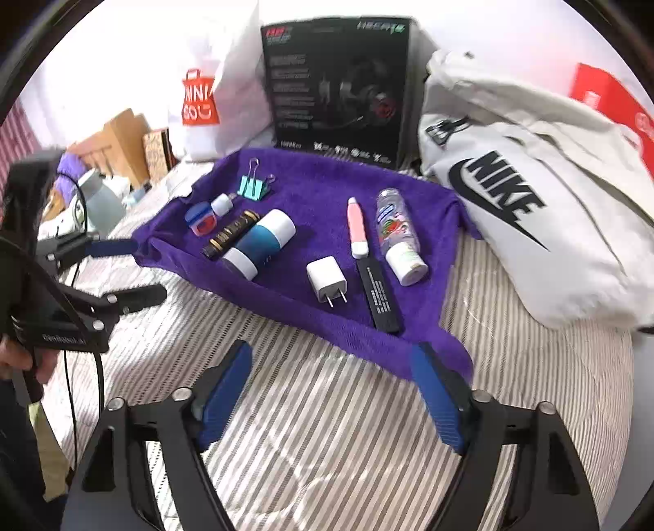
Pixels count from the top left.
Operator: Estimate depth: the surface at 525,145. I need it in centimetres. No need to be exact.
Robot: 17 centimetres
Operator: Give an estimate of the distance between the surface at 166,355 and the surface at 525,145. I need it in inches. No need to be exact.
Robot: 16 inches
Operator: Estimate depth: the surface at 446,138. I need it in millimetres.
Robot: 246 millimetres
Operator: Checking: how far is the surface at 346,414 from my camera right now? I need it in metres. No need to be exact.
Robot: 0.17 metres
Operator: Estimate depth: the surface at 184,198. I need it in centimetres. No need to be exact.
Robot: 28 centimetres
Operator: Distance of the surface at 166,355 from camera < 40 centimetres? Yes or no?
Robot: yes
